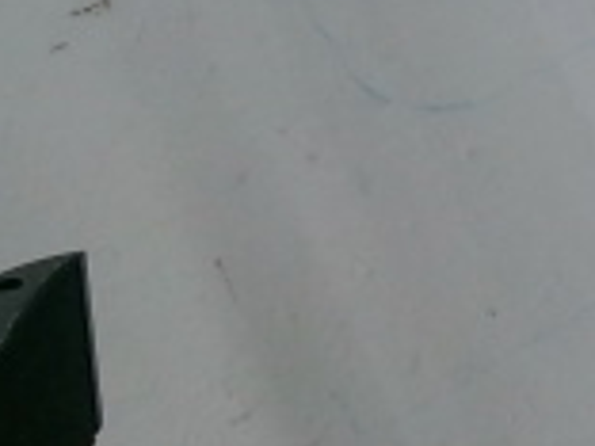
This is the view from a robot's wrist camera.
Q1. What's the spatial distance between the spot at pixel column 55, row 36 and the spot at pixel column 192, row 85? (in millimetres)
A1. That's roughly 46 mm.

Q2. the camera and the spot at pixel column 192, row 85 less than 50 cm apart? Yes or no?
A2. yes

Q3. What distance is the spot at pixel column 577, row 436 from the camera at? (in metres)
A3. Depth: 0.235 m.

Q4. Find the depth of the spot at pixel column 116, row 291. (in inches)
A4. About 9.4 in.

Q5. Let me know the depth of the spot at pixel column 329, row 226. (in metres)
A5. 0.248 m.

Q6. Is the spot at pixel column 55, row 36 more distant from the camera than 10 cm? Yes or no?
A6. yes

